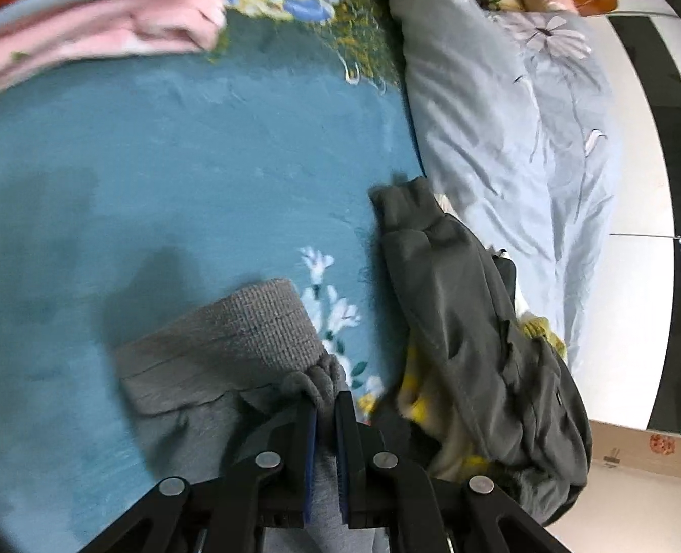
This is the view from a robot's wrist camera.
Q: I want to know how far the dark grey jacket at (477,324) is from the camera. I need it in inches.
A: I'd say 11.5 in.
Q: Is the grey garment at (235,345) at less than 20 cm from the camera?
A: Yes
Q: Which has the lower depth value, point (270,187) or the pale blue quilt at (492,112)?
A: Point (270,187), I think.
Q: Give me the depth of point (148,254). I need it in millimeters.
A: It's 181 mm away.
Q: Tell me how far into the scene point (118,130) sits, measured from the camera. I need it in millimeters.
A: Point (118,130) sits about 161 mm away.
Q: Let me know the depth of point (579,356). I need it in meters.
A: Somewhere near 0.813 m.
